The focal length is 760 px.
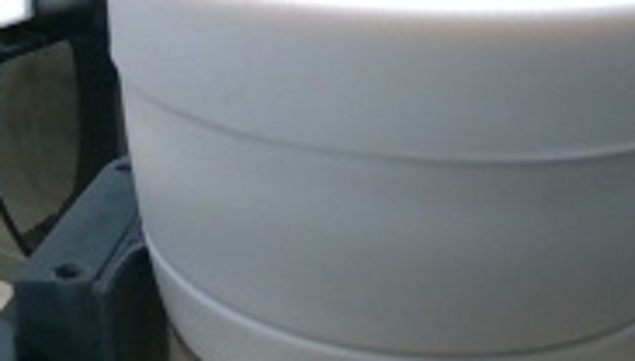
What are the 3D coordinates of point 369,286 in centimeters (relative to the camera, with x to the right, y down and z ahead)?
(0.4, 0.8, 6.0)

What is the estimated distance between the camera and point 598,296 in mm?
63

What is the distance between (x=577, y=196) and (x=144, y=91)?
3.5cm

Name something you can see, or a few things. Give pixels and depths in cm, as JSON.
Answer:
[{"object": "jar", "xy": [442, 147], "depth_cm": 5.3}]

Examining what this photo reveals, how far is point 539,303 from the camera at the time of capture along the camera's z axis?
6.1 centimetres

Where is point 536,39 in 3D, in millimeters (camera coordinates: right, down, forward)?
(15, -9, 50)

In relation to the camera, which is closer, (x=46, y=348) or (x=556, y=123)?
(x=556, y=123)

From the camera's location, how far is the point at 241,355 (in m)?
0.069

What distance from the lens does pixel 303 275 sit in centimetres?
6.1

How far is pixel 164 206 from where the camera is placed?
0.067 metres

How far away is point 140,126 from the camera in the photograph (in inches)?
2.57

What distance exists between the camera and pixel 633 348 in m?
0.070

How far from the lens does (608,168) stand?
0.183 ft

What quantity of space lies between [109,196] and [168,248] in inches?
0.81

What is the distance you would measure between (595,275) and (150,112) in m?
0.039

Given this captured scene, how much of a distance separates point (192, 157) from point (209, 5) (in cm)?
1.3
